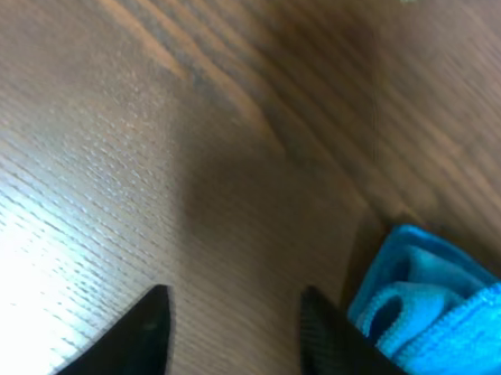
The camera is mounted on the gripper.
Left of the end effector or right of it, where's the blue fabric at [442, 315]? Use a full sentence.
Measured against the claw, the blue fabric lies right.
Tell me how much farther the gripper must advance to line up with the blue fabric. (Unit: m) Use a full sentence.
Along the gripper's pointing direction, the blue fabric lies ahead of the fingertips by 0.044 meters.
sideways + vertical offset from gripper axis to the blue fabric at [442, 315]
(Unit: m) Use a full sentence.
In the gripper frame, pointing the fingers straight at the blue fabric at [442, 315] calls for a shift of 0.093 meters right and 0.052 meters down.
